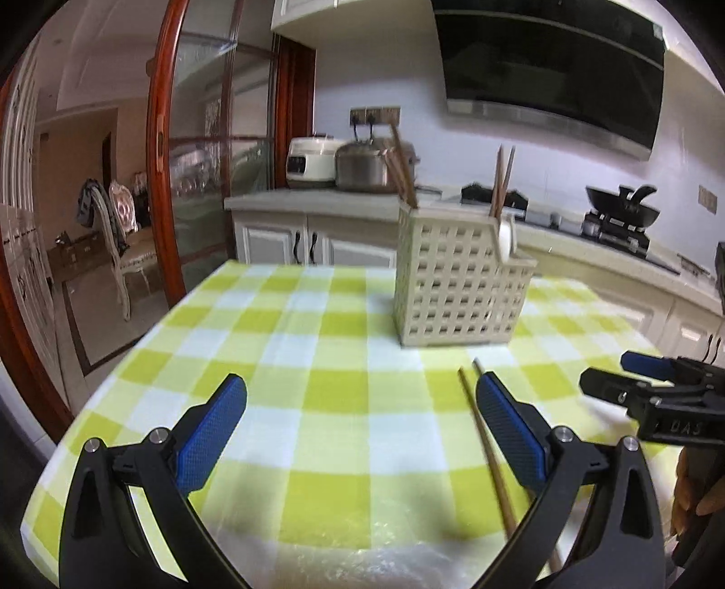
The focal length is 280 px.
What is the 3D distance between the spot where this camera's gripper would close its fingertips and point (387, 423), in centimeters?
10.8

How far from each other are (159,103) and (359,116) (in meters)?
0.91

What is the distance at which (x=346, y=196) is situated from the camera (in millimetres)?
851

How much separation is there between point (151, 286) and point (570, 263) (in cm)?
273.4

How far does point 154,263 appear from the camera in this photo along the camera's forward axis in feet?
5.46

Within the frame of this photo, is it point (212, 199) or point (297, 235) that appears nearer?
point (297, 235)

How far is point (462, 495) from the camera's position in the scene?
14.9cm

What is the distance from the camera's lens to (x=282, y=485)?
15.6cm

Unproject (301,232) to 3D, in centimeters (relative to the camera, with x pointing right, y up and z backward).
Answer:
(-19.1, 21.0, -86.1)

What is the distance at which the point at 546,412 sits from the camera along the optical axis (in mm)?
210

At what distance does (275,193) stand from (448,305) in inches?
37.54

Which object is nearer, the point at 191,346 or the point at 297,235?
the point at 191,346

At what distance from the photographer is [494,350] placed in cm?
30.1

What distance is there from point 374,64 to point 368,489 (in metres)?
1.52

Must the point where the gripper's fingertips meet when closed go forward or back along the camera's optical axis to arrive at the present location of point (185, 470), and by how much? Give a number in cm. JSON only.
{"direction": "back", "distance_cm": 7.3}

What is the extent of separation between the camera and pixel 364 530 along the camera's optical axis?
129mm

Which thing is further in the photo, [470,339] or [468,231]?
[470,339]

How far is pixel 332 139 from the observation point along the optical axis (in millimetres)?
1042

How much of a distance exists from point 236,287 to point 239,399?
37.5 cm

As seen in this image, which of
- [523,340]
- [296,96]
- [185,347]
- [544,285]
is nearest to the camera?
[185,347]

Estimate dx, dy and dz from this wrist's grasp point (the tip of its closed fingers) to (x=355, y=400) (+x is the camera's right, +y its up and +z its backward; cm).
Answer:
(-0.6, -5.6, -10.5)

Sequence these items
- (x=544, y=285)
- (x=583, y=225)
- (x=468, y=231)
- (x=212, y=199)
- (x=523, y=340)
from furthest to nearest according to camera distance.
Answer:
(x=212, y=199), (x=583, y=225), (x=544, y=285), (x=523, y=340), (x=468, y=231)

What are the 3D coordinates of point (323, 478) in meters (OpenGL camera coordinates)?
(-0.027, -0.125, -0.164)

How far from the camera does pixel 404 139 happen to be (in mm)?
1117

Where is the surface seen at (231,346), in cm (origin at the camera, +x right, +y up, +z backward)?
(-14.9, -5.5, -29.5)

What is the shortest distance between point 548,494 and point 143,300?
2621 millimetres

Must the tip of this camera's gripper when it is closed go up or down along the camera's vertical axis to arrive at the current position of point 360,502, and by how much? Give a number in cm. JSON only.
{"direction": "down", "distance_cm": 10.0}
